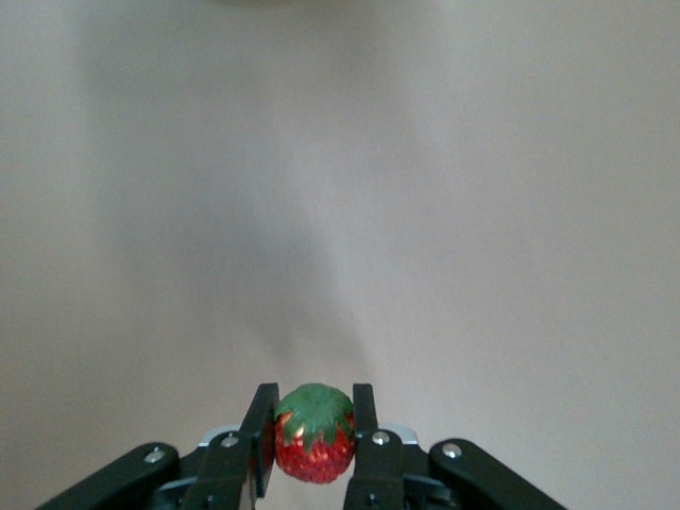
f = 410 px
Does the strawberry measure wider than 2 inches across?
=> no
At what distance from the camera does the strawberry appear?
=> 5.0 inches
